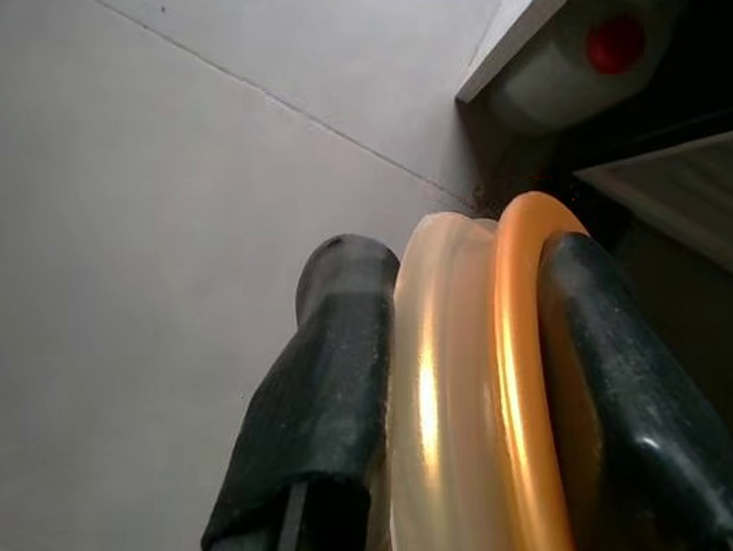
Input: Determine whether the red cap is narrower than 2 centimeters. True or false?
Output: False.
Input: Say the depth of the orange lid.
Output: 6.7 centimeters.
